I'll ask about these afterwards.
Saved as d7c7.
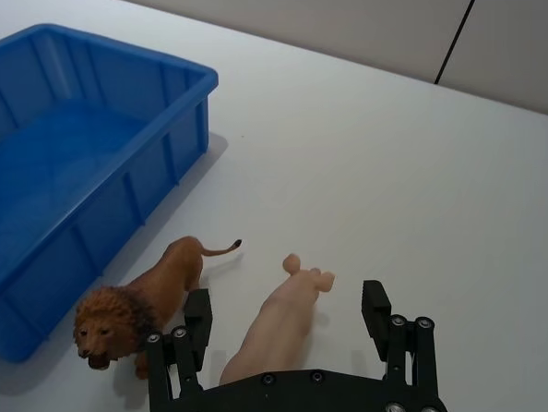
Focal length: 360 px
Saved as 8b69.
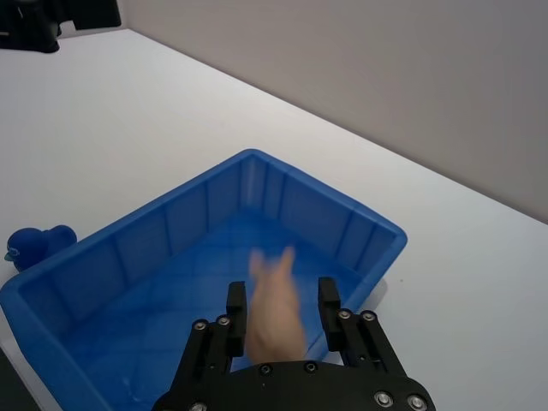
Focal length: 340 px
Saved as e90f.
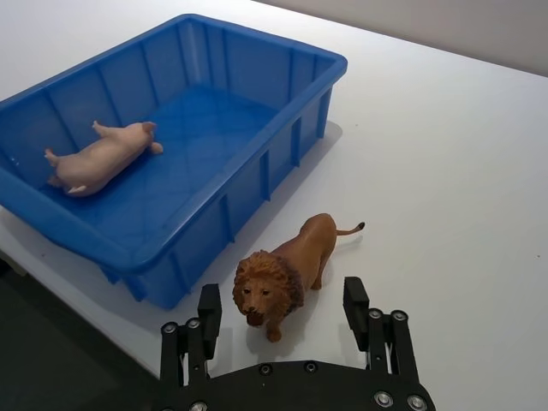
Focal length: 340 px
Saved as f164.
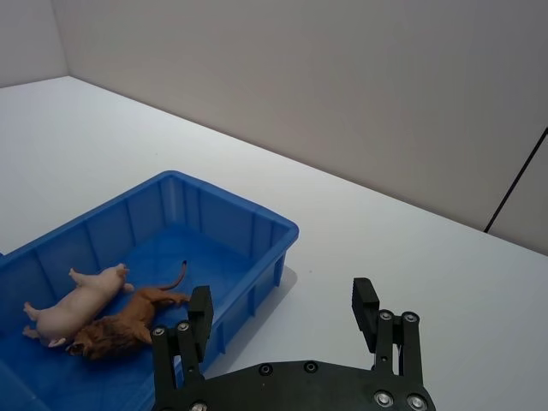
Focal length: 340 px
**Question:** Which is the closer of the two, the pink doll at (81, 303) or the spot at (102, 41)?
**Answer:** the pink doll at (81, 303)

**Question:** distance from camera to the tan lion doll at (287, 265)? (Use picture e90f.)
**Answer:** 6.3 inches

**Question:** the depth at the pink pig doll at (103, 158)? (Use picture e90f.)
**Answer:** 9.9 inches

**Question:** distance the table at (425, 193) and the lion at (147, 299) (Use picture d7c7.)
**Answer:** 9.8 inches

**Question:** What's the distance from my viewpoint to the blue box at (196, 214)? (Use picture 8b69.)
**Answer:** 12.2 inches

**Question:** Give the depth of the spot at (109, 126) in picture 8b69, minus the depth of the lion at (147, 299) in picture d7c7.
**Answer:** 11.8 inches

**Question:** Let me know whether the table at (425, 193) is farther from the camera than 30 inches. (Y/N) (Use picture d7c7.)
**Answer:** N

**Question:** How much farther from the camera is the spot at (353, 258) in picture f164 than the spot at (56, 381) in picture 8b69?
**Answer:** 9.4 inches

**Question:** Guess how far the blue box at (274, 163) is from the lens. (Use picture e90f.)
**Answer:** 9.7 inches

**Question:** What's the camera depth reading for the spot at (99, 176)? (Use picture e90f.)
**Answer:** 9.7 inches

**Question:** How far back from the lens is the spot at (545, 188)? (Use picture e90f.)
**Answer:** 11.0 inches

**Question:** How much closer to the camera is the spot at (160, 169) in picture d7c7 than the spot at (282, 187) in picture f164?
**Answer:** 9.9 inches

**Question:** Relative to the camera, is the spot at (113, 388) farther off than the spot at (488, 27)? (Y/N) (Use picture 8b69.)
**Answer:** N

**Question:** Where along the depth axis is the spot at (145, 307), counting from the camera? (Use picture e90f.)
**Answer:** 8.2 inches

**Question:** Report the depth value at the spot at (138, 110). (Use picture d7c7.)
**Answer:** 13.5 inches

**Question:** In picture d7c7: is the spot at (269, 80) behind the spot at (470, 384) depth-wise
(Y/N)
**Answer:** Y

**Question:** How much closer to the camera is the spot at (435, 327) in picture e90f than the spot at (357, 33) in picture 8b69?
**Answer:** 10.5 inches

